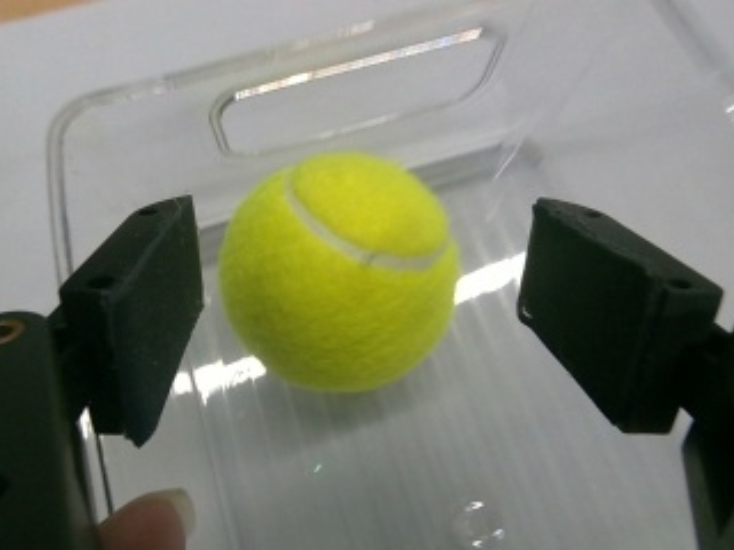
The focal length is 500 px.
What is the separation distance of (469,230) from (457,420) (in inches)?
2.67

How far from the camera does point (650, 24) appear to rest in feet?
0.746

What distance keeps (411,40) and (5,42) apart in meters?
0.186

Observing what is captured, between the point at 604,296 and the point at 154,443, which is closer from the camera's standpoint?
the point at 604,296

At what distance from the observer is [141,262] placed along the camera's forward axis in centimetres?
7.8

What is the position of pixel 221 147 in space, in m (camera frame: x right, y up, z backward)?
(-0.060, 0.052, -0.200)

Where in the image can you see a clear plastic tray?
(131, 127)

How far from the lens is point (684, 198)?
0.198 metres

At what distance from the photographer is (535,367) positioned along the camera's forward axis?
0.557 feet

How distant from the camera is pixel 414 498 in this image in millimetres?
152

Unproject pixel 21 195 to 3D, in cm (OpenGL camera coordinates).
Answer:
(-13.9, 3.2, -19.0)

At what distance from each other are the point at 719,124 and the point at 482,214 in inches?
4.30

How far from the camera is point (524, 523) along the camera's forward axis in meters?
0.153

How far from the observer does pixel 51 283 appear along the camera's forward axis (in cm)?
17.8

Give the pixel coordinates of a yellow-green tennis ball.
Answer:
(338,273)

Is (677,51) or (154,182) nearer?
(154,182)

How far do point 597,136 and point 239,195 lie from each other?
0.144 metres

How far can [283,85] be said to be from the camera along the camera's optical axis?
207 mm

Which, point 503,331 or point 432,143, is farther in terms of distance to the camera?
point 432,143
